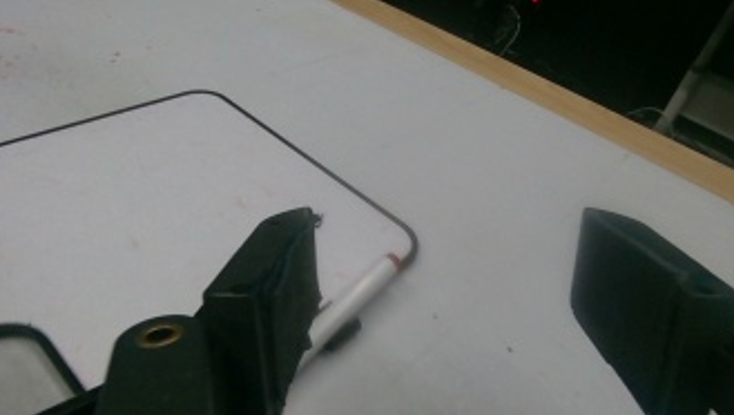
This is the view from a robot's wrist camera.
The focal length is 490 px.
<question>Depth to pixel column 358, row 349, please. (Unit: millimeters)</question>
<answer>207mm</answer>
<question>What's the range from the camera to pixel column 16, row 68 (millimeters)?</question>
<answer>349mm</answer>
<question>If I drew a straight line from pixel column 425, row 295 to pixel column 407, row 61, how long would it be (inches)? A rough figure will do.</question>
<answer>11in</answer>
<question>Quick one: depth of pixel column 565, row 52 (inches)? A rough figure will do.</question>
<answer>69in</answer>
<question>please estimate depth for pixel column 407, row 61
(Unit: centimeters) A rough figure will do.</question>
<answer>44cm</answer>
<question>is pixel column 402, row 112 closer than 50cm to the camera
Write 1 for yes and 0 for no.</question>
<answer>1</answer>
